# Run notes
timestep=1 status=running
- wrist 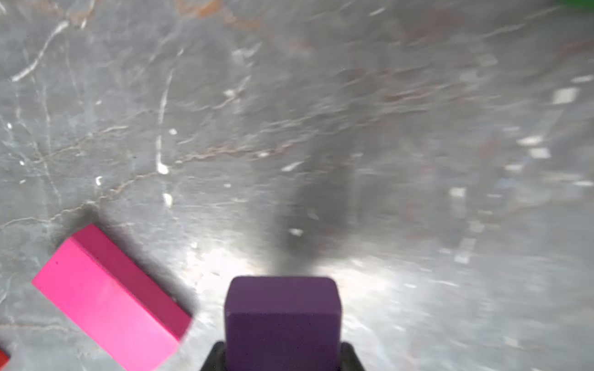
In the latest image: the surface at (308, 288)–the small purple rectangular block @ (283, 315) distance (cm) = 1.1
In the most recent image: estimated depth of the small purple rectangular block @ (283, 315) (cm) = 7.5
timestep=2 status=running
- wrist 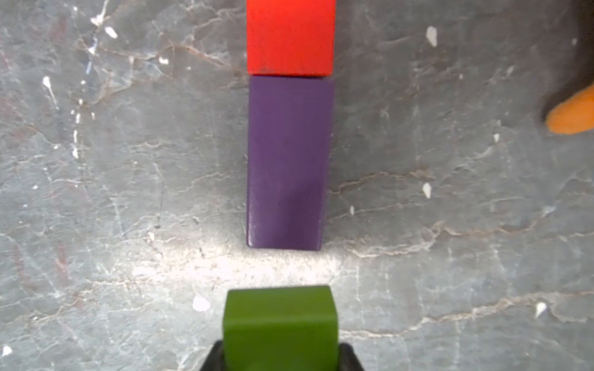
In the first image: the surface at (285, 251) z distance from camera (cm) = 13.0
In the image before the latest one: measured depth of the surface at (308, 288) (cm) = 8.4
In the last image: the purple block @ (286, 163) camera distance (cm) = 11.2
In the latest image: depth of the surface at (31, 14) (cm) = 11.2
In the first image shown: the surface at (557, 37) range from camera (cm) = 10.9
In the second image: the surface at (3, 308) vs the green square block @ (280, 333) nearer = green square block @ (280, 333)
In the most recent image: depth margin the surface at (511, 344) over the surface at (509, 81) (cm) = 3.0
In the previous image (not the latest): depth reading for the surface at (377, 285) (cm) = 13.3
